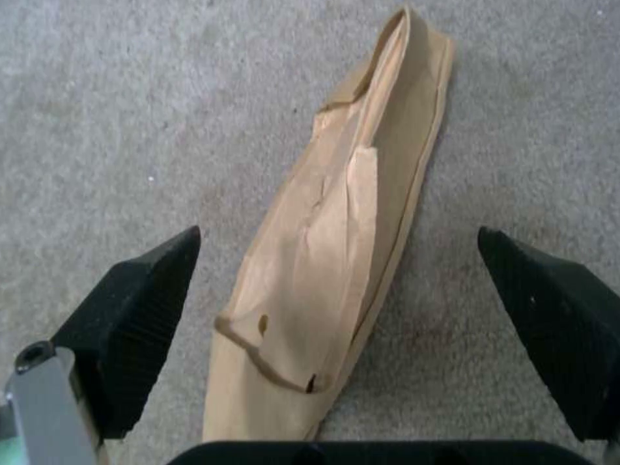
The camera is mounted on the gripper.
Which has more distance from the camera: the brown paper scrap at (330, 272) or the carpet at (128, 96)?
The carpet, I'd say.
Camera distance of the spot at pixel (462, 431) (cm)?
Estimated at 15.1 cm.
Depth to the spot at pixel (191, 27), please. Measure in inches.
9.9 in.
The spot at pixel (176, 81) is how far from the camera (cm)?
It's roughly 23.7 cm from the lens.
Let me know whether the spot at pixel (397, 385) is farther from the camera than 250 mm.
Nope
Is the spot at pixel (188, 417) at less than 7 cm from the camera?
Nope
